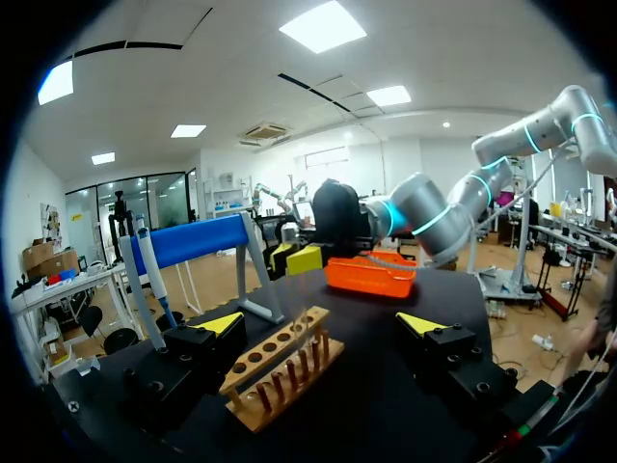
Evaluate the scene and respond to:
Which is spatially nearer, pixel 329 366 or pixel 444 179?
pixel 329 366

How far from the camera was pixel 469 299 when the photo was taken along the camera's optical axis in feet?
1.486

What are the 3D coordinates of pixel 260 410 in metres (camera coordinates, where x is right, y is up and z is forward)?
(-0.084, -0.246, 0.214)

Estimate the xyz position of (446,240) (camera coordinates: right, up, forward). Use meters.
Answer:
(0.263, 0.002, 0.363)

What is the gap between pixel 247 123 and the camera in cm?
324.0

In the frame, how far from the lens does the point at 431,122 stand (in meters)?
3.256

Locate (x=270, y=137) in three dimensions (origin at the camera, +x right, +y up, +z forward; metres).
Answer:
(-1.111, 2.401, 4.194)

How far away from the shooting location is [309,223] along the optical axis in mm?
2159

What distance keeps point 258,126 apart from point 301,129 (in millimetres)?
1025

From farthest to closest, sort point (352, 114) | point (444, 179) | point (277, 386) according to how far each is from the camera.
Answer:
1. point (444, 179)
2. point (352, 114)
3. point (277, 386)

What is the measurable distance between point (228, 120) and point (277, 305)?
11.981ft

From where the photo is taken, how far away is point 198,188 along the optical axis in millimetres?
4356

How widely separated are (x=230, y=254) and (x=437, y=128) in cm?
538.7

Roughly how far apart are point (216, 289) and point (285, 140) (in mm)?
3727

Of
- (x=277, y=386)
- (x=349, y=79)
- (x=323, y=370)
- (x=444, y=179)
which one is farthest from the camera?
(x=444, y=179)

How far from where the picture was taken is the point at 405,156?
179.25 inches

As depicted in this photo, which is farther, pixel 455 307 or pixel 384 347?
pixel 455 307

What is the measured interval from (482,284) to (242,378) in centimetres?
232.5

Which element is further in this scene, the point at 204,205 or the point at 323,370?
the point at 204,205

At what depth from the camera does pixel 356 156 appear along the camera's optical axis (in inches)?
209.76

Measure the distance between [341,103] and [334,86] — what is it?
2.076 feet

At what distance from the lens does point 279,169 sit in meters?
5.793

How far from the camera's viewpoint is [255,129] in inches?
139.78
